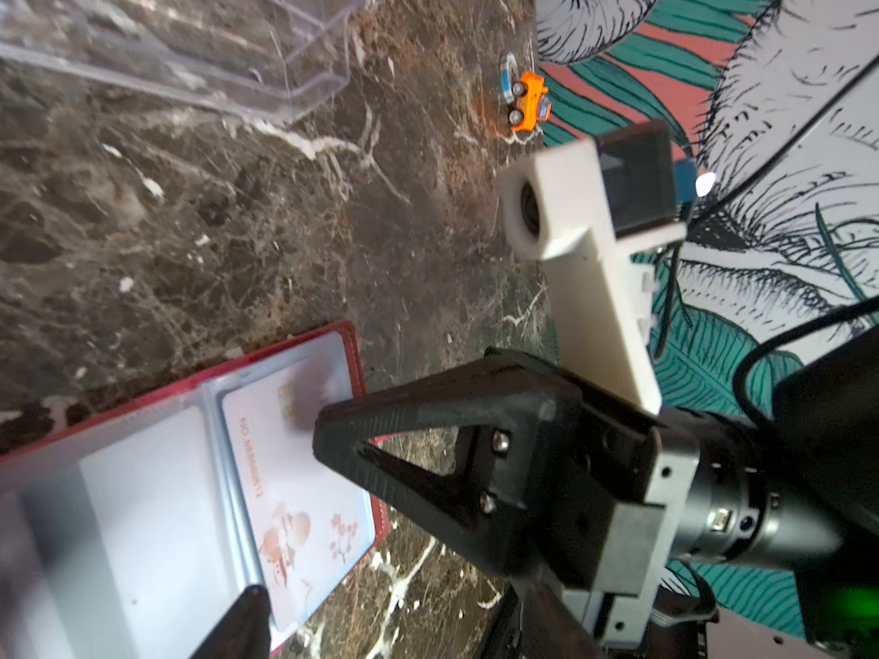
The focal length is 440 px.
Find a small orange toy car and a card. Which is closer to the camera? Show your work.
Small orange toy car: at (532, 111), depth ≈ 41.1 cm
Card: at (311, 521), depth ≈ 17.2 cm
Depths: 17.2 < 41.1
Closer to the camera: card
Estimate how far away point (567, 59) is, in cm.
57.8
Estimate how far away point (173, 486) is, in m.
0.125
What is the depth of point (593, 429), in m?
0.138
